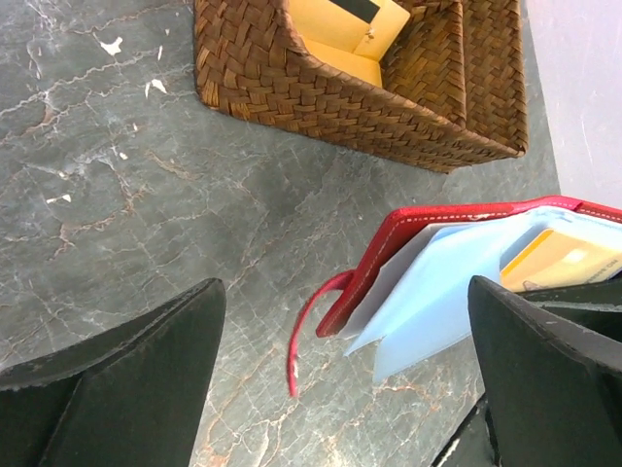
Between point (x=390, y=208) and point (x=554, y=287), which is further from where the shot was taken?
Point (x=390, y=208)
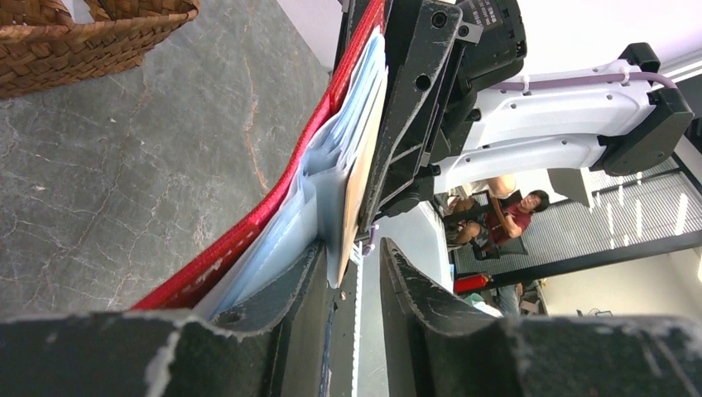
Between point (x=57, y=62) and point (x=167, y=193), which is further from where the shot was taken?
Point (x=167, y=193)
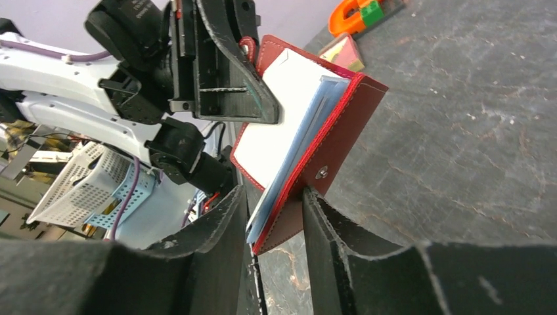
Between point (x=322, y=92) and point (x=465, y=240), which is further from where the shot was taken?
Point (x=465, y=240)
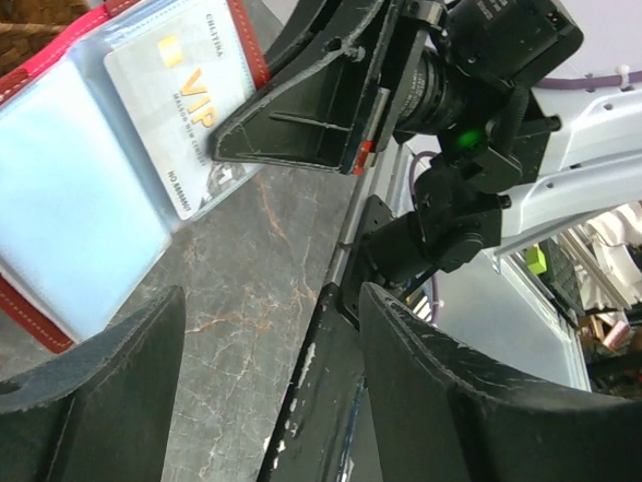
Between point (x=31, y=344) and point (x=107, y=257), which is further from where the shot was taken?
Point (x=31, y=344)
